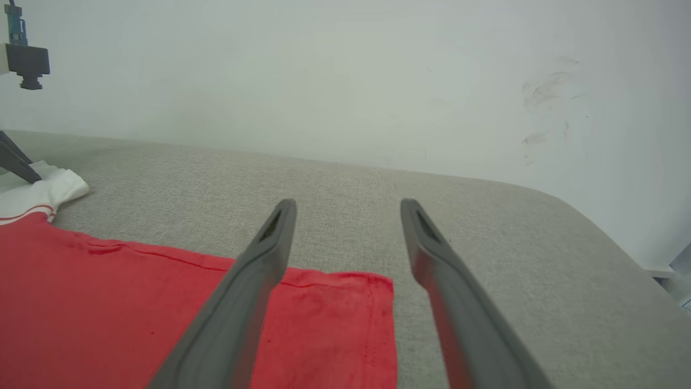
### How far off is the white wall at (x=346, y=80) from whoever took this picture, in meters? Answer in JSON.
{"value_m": 0.488}

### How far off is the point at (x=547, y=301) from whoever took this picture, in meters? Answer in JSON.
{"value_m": 0.201}

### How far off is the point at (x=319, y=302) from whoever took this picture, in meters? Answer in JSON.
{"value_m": 0.177}

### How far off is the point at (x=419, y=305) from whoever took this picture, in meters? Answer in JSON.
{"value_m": 0.186}

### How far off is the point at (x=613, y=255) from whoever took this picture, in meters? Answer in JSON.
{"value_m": 0.266}

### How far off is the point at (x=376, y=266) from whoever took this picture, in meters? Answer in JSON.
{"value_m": 0.210}

